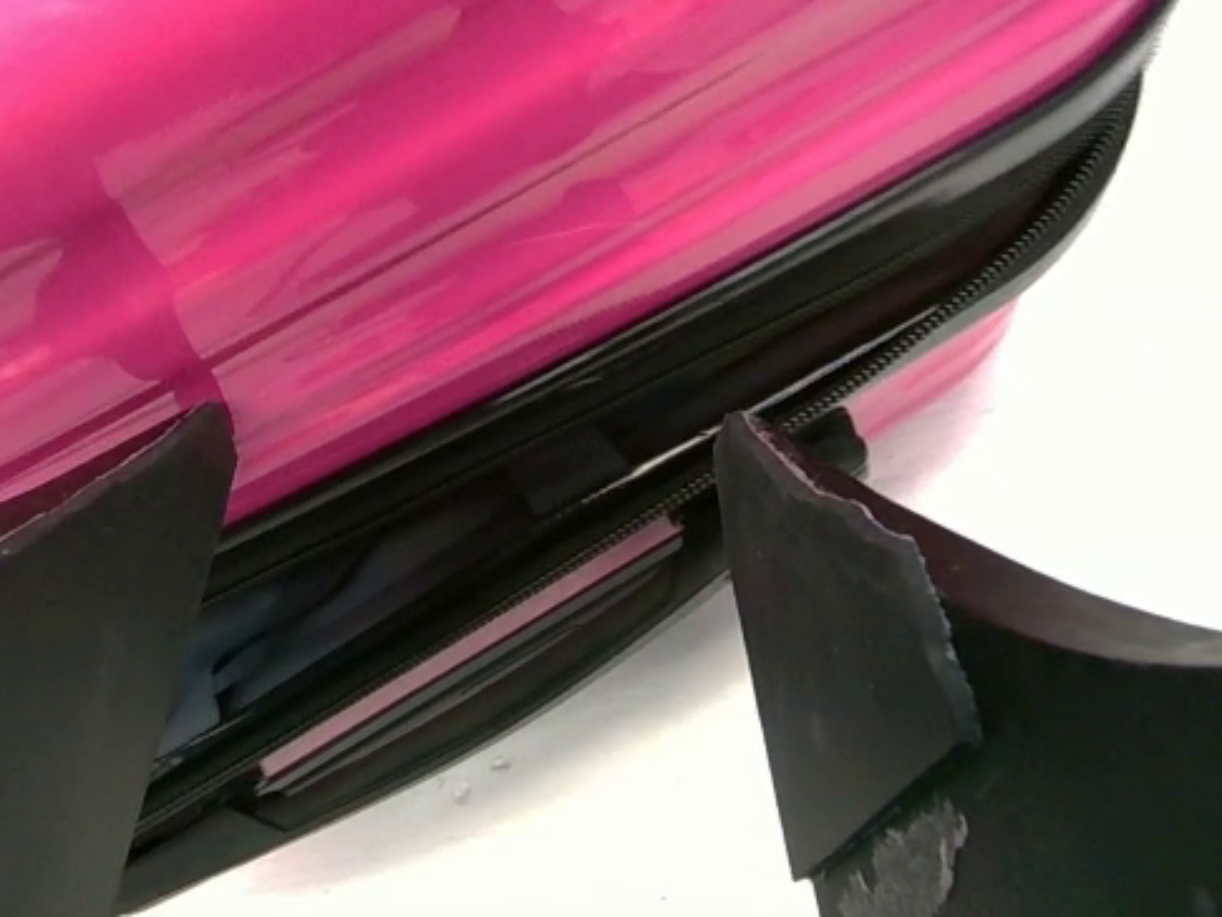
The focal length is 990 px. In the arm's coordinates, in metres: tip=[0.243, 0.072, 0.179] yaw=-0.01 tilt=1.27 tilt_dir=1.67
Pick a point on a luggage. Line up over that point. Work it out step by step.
Luggage: pixel (127, 427)
Where the gripper would land: (529, 476)
Gap right in the image ≈ -0.039 m
Gap up in the image ≈ -0.002 m
Image right, in the arm's axes = (cos(yaw), sin(yaw)) = (cos(-0.01), sin(-0.01)) = (1.000, -0.010)
Image up, in the arm's axes = (-sin(yaw), cos(yaw)) = (0.010, 1.000)
Move = gap right · image right + gap up · image up = -0.039 · (1.000, -0.010) + (-0.002) · (0.010, 1.000) = (-0.039, -0.002) m
Target = tip + move = (0.243, 0.072) + (-0.039, -0.002) = (0.204, 0.070) m
Length of the move = √((-0.039)² + (-0.002)²) = 0.039 m
Lined up already (within 0.02 m)? 0.039 ≥ 0.02, so no
